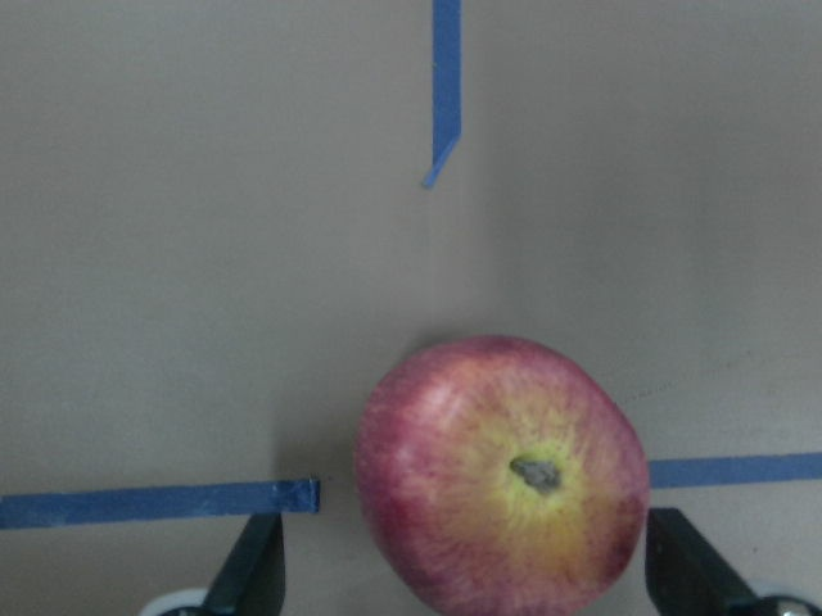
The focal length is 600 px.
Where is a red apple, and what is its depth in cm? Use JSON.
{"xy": [504, 469], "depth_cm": 13.6}
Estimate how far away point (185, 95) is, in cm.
18.7
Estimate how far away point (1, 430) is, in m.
0.176
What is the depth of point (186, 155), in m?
0.186
